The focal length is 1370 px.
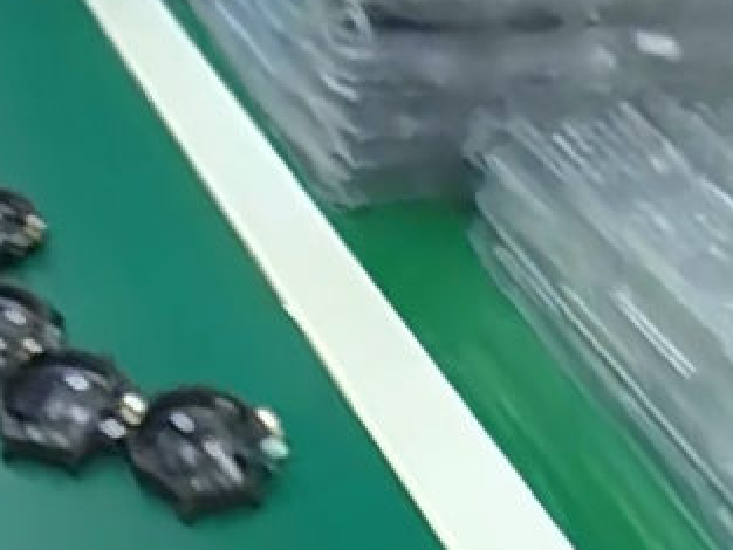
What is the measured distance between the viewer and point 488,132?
61.1 centimetres

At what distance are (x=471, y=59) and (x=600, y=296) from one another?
142mm

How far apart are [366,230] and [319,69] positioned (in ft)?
0.26

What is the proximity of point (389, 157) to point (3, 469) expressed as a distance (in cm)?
24.2

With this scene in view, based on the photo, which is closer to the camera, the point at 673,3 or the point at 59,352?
the point at 59,352

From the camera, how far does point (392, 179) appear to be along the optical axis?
0.64m

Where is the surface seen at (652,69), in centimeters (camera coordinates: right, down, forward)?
(13.2, -9.6, 65.2)

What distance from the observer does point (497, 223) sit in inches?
23.63

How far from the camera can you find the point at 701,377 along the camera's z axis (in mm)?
483

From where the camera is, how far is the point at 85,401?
492 mm

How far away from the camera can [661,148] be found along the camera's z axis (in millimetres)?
614

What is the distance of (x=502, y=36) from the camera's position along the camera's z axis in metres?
0.62

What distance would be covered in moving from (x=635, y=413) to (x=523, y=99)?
0.532 feet

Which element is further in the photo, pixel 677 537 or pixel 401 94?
pixel 401 94

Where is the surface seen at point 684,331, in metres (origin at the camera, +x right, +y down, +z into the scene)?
(0.109, 0.019, 0.491)

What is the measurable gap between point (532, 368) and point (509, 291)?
0.04 meters

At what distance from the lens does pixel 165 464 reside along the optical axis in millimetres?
475

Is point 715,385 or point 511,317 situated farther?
point 511,317

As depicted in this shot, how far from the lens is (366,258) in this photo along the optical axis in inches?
25.80

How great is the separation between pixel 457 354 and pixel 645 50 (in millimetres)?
166

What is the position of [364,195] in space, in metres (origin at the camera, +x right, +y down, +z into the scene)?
(-0.001, -0.037, 0.640)
